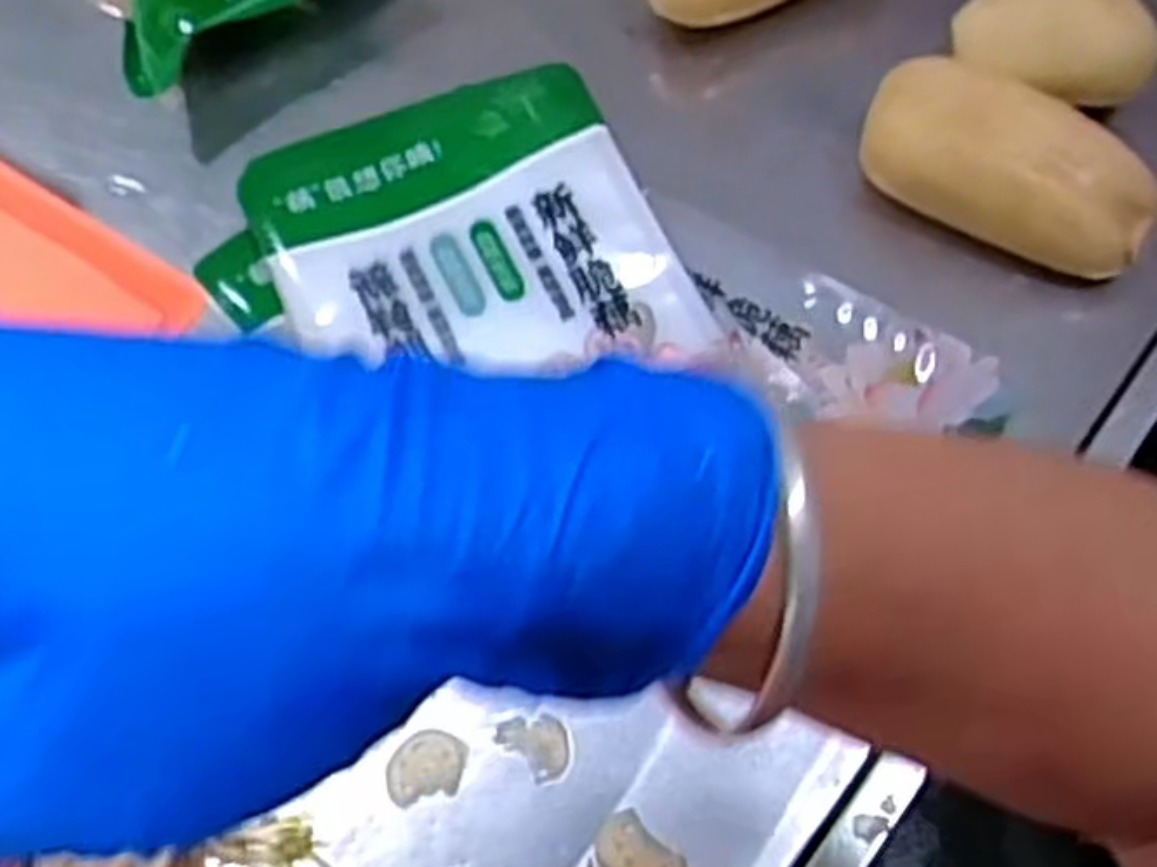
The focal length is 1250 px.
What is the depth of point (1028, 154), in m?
0.624
